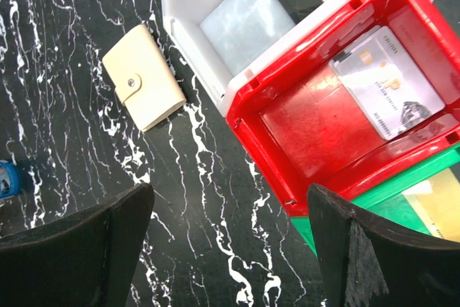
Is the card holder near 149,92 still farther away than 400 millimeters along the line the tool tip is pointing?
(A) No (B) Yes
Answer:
(A)
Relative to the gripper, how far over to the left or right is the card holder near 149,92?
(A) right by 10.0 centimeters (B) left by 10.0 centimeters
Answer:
(B)
